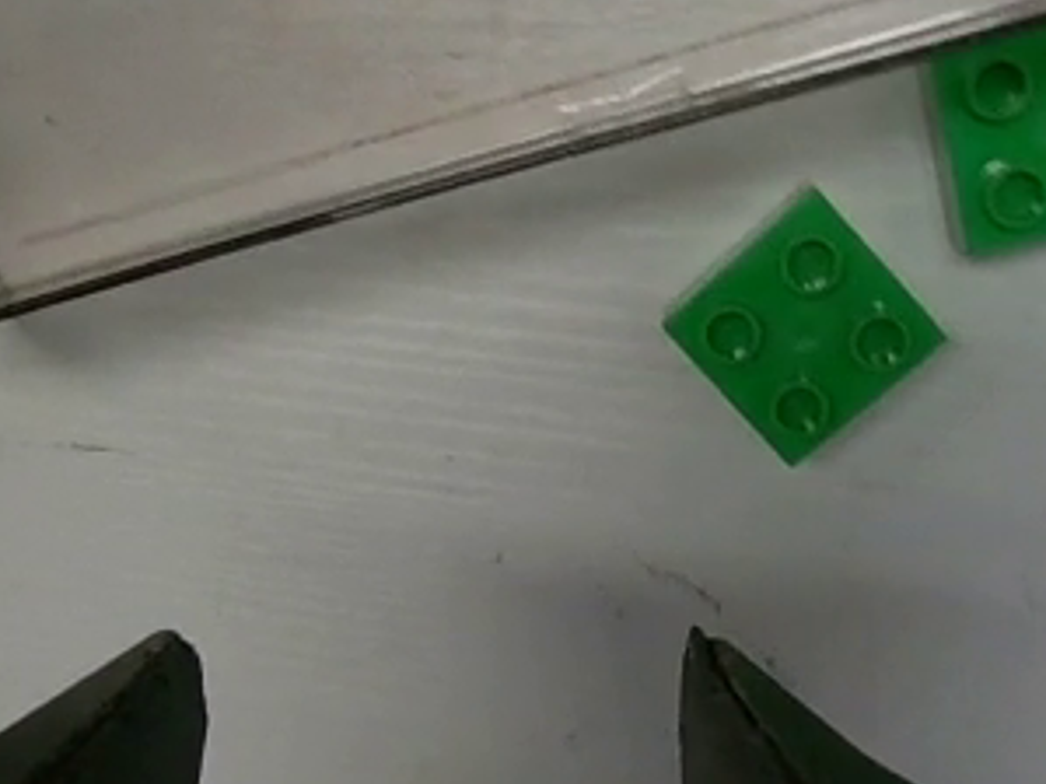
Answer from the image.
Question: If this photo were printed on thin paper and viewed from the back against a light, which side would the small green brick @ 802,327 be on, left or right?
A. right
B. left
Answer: B.

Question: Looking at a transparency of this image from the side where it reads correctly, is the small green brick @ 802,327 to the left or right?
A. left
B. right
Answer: B.

